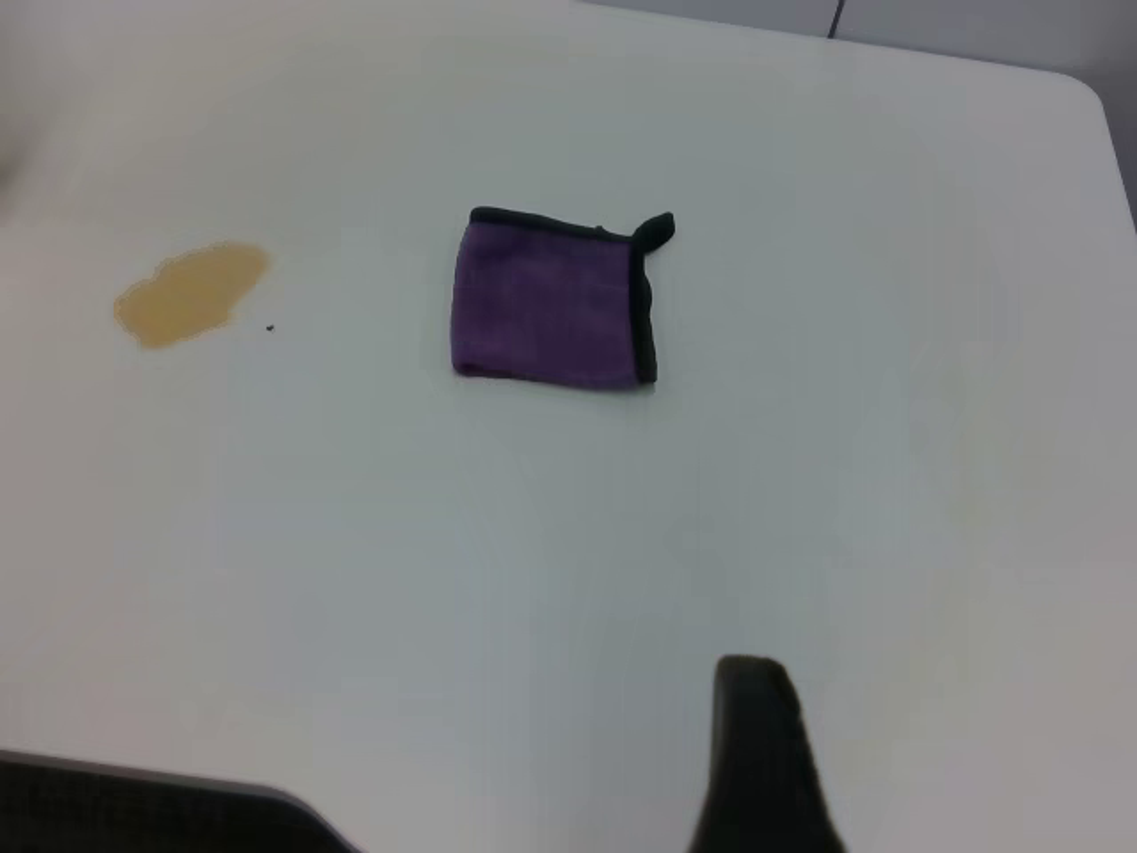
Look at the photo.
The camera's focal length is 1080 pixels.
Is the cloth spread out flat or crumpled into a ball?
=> The cloth is lying flat in a neat, squarish shape.
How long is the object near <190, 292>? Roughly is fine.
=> approx. 88 millimetres
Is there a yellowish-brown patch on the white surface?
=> Yes, on the left side
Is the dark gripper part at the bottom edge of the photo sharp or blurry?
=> Somewhat blurry
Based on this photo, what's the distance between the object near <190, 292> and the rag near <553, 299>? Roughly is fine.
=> approx. 201 millimetres
